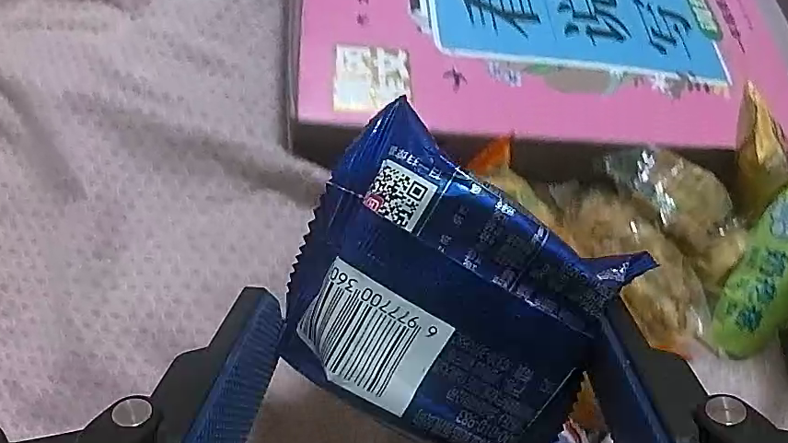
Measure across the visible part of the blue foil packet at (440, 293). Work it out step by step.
Real size ≈ 6.3 cm
Opposite edges: (313, 211), (578, 382)
Size in the image = √((578 - 313)² + (382 - 211)²) = 315 px
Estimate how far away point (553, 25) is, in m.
0.265
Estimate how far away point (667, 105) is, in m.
0.259
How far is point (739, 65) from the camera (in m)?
0.292
